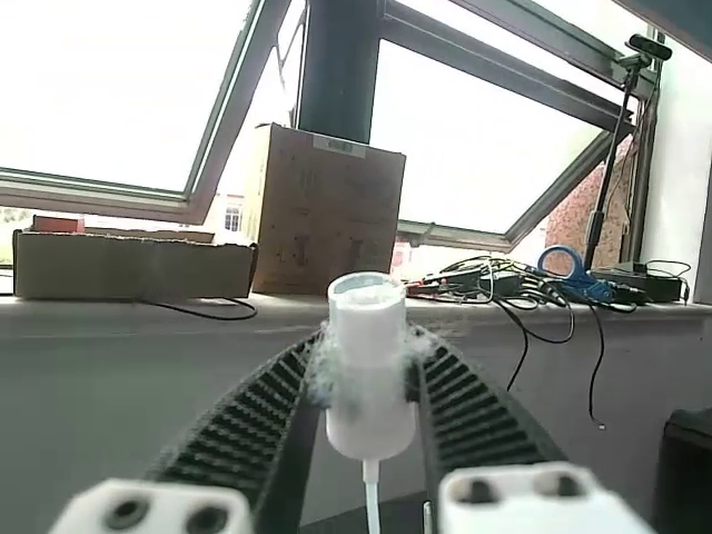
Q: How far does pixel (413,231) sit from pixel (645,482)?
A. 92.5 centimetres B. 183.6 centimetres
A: A
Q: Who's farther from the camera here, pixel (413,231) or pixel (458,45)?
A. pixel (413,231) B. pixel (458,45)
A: A
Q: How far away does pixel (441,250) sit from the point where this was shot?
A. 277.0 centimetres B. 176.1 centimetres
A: B
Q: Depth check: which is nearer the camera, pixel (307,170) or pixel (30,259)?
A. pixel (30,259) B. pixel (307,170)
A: A
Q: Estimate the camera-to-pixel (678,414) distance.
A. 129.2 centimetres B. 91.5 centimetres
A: A
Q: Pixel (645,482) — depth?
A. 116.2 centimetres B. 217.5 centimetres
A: A
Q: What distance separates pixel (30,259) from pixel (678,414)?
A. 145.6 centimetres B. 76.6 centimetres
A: A
